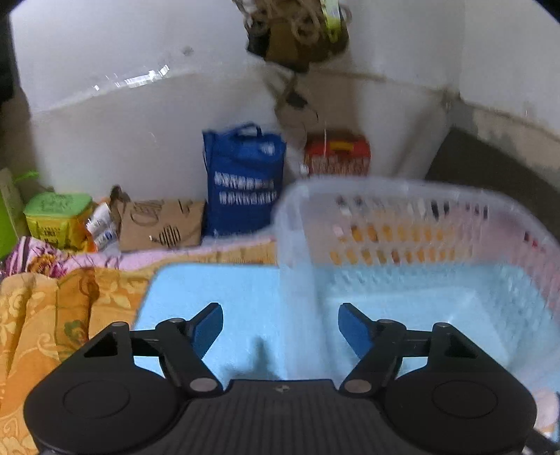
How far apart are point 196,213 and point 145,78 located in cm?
50.6

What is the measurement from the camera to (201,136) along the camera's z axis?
2.594 ft

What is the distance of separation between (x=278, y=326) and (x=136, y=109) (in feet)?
2.675

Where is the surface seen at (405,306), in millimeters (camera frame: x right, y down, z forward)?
(132, 59, 251)

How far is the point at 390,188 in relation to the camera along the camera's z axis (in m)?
0.214

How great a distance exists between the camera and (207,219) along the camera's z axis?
0.885 metres

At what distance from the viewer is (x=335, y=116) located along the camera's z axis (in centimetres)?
87.4

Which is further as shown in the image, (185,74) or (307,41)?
(185,74)

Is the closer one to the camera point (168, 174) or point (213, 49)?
point (213, 49)

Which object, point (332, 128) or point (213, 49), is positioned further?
point (332, 128)

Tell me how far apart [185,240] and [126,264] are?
0.735 feet

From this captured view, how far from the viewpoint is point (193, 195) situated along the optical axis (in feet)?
3.015

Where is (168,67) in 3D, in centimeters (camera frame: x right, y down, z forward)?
(-35.0, -56.9, 60.9)

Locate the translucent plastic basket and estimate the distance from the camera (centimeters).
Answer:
(420, 224), 23.3 centimeters

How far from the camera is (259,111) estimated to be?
0.793 metres

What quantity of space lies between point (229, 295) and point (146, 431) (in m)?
0.237

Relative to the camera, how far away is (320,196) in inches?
8.04

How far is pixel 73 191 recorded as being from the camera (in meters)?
0.735
